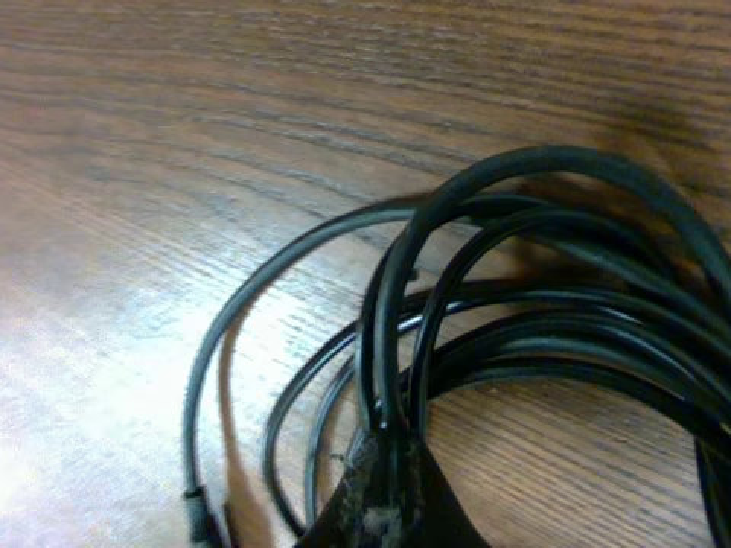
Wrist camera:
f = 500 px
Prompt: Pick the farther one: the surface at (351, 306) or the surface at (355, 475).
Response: the surface at (351, 306)

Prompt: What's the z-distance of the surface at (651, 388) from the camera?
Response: approximately 77 mm

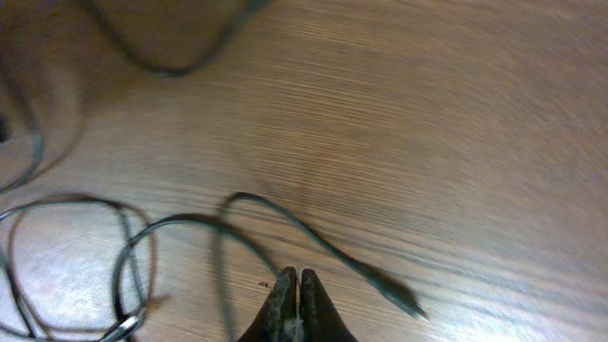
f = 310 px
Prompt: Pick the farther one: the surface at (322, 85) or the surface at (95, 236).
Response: the surface at (95, 236)

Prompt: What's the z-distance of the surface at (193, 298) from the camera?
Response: approximately 211 mm

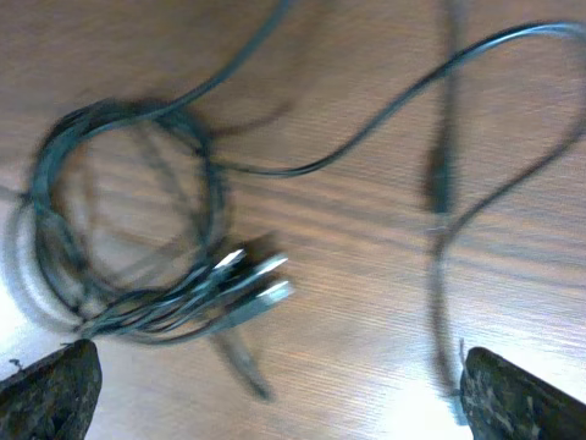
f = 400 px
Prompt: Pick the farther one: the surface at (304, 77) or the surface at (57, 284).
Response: the surface at (57, 284)

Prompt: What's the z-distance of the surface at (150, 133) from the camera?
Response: approximately 217 mm

